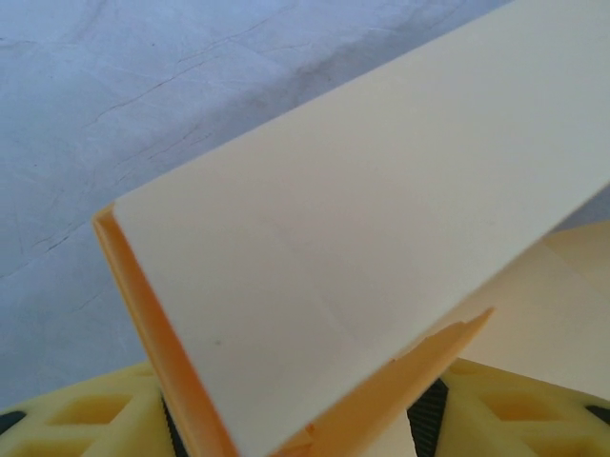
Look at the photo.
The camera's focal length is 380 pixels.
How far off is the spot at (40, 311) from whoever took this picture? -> 137 millimeters
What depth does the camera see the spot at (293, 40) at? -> 196 millimeters
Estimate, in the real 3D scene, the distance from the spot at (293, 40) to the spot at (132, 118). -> 91 millimeters
